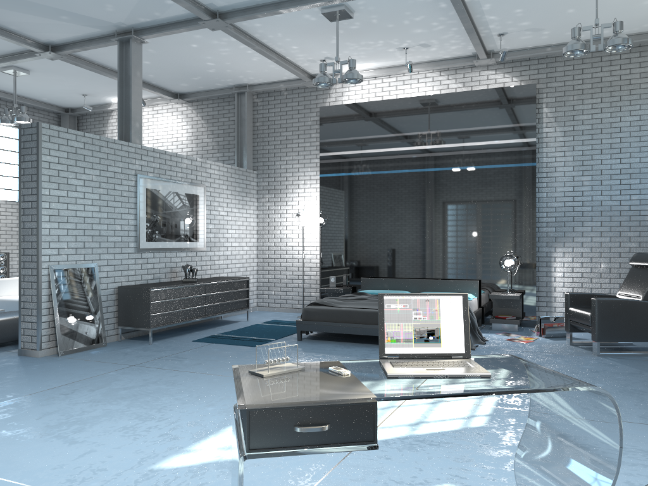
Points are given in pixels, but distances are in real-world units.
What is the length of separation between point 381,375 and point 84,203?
541 cm

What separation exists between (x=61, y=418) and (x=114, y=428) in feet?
1.63

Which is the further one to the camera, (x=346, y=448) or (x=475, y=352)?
(x=475, y=352)

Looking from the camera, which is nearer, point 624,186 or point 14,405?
point 14,405

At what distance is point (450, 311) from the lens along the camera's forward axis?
7.70 feet

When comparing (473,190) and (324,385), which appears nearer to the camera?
(324,385)

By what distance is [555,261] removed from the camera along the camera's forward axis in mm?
8065

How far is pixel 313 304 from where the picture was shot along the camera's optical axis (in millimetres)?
7137

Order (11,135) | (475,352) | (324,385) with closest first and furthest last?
(324,385), (475,352), (11,135)

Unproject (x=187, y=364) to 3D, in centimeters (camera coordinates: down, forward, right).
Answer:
(122, 563, -137)

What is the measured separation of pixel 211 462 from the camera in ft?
10.2

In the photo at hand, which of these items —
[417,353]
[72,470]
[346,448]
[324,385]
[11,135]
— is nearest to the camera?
[346,448]

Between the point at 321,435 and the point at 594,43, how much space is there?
7709mm

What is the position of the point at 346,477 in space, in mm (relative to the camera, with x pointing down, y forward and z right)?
(1216, 2910, 116)

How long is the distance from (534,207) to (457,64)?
2423 millimetres

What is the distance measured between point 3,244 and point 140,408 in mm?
8025

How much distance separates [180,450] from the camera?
10.8 feet

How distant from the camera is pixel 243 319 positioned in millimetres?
8952

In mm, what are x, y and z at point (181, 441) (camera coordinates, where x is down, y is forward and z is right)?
(1216, 3440, -875)

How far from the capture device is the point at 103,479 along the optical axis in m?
2.88

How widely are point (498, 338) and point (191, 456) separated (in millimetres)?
4970

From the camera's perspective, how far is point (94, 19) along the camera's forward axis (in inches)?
275

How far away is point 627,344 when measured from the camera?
263 inches
